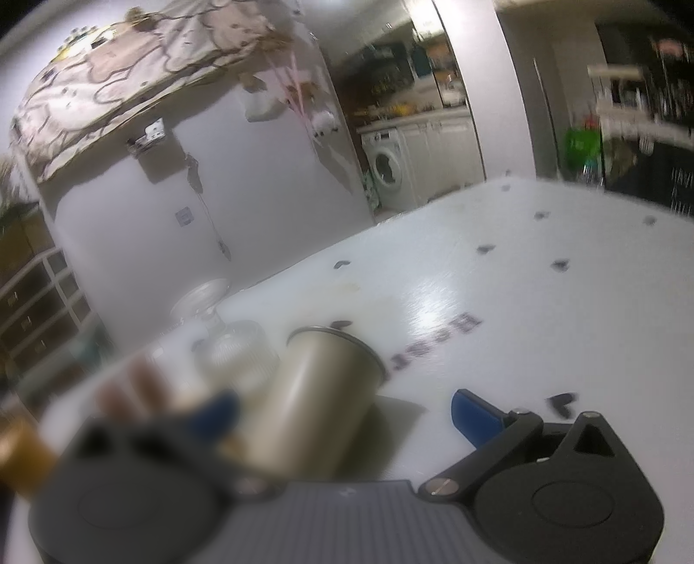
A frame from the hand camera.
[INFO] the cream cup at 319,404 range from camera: 0.201 m
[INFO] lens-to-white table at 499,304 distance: 0.312 m
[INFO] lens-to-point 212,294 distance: 0.245 m
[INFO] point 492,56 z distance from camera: 1.204 m
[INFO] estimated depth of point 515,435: 0.079 m
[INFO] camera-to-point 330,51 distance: 2.487 m
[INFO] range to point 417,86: 2.375 m
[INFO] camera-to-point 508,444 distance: 0.075 m
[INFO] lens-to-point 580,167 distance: 1.379 m
